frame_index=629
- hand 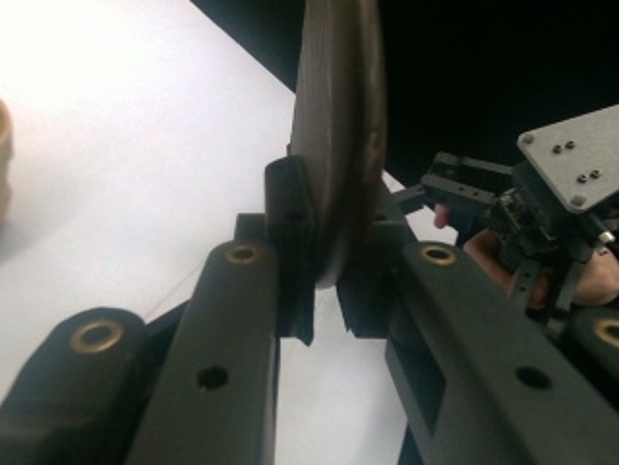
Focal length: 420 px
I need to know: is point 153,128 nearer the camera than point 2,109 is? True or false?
False
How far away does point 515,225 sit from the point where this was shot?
0.273 m
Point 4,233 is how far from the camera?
0.243 m
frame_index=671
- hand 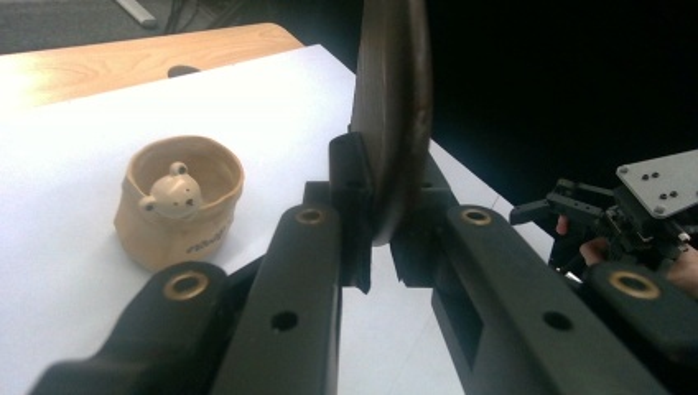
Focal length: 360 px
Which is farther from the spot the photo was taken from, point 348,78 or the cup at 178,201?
Point 348,78
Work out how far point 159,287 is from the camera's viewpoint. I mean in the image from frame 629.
0.281 m
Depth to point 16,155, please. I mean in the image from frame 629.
0.276 m
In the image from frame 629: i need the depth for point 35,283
0.238 m
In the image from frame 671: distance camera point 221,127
0.398 m
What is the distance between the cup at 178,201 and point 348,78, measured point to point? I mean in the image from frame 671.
0.434 m
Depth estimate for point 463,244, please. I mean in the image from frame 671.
0.072 m
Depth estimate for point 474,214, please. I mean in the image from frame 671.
0.082 m
